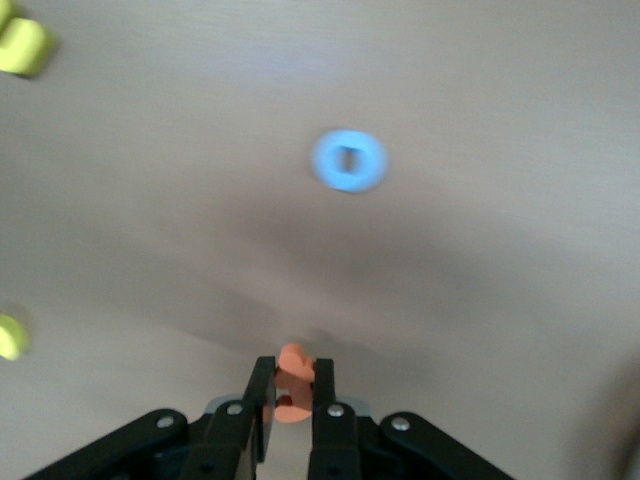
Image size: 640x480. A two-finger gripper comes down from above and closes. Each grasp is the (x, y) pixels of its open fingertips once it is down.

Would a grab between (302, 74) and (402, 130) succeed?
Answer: No

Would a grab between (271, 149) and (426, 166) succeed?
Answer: Yes

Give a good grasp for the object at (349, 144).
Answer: [[306, 191], [395, 126]]

